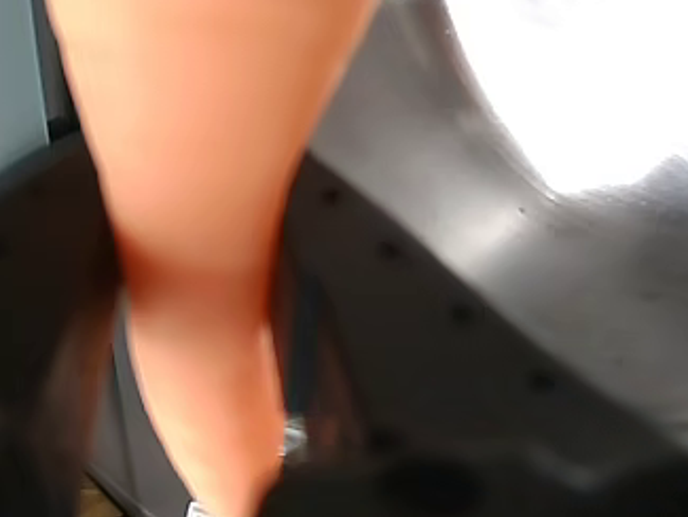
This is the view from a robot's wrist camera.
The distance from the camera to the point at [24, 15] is 16.9 in.
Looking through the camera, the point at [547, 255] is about 10.4 in away.
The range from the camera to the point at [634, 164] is 10.3 in.
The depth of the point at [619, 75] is 10.0 in.
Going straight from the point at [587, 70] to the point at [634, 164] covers 1.2 in.
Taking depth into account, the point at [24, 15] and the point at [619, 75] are 12.0 in apart.
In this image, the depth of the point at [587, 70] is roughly 10.2 in.
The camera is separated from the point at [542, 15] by 10.2 in.
